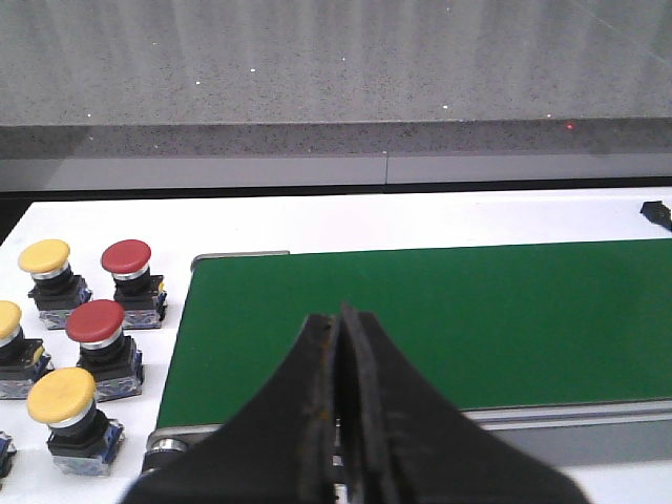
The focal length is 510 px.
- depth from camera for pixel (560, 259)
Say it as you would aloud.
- Forty-one centimetres
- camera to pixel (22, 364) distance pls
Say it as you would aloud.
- Thirty-seven centimetres
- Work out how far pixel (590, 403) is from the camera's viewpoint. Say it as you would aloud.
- Thirty-one centimetres
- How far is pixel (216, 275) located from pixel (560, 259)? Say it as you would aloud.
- Twenty-seven centimetres
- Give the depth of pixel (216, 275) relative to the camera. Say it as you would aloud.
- Forty centimetres
